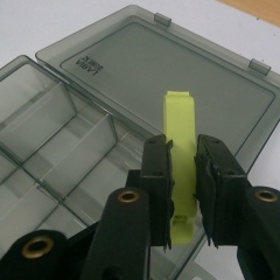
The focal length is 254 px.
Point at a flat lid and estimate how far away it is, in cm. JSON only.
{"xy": [146, 70], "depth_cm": 24.4}
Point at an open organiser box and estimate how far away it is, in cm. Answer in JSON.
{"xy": [28, 152], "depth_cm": 20.2}
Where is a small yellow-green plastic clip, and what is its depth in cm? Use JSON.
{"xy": [181, 134], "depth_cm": 9.5}
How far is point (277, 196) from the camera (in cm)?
6.9
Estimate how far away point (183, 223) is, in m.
0.093
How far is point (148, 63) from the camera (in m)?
0.248
